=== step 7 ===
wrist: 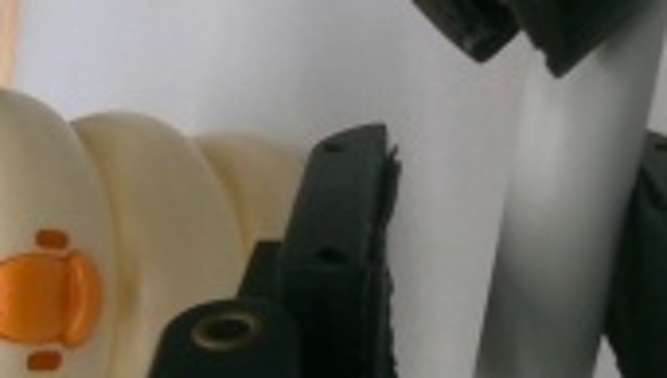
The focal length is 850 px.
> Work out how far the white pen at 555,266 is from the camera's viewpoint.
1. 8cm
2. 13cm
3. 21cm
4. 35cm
1
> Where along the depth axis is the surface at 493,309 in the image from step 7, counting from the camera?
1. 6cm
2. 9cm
2
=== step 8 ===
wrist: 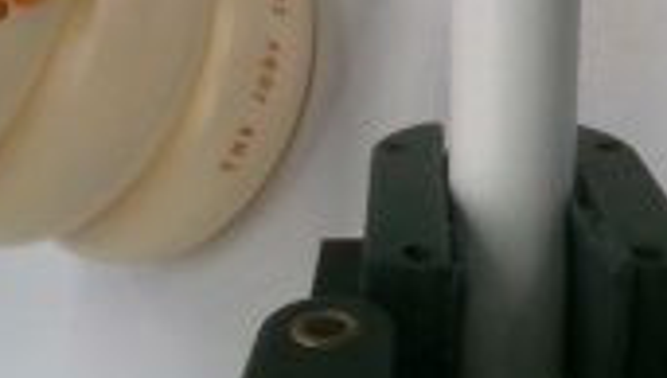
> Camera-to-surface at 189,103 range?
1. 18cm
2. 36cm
1
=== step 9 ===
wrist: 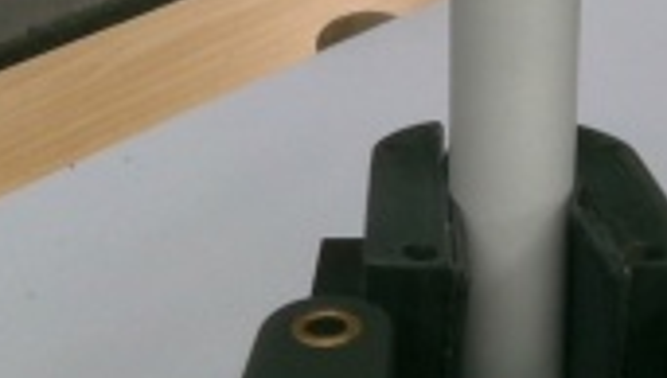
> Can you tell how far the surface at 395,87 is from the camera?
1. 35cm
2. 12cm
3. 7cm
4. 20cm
1
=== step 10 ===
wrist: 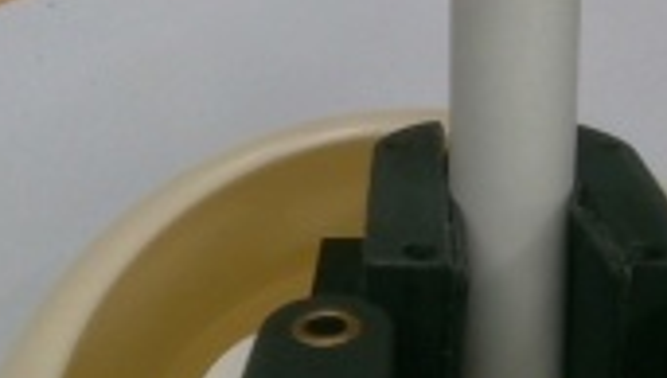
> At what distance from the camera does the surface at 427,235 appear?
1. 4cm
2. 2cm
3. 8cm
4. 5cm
3
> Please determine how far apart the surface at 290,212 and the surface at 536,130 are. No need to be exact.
4cm
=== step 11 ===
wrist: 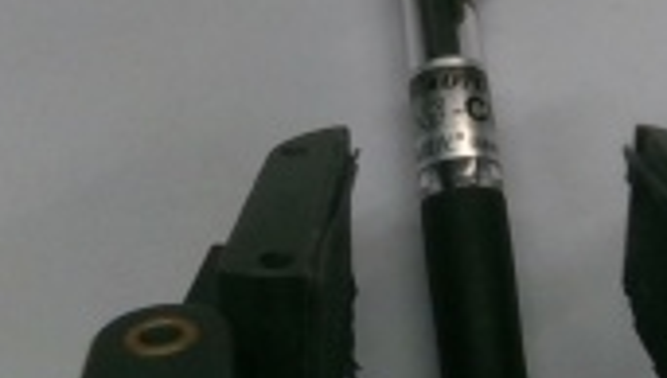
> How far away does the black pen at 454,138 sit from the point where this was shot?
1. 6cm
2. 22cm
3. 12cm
3
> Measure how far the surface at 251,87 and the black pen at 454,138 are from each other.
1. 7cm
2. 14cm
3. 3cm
3
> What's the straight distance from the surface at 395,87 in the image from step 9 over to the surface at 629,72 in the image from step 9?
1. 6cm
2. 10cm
2
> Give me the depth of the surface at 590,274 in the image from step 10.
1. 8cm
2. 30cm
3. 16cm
1
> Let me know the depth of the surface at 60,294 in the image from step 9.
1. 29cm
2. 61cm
1
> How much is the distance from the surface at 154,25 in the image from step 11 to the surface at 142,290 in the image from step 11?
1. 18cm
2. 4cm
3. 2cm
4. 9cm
2
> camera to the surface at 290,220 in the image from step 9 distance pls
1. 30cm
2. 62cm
1
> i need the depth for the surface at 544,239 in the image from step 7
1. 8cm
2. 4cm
1
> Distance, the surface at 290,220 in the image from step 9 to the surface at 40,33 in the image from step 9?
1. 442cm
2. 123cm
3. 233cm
2
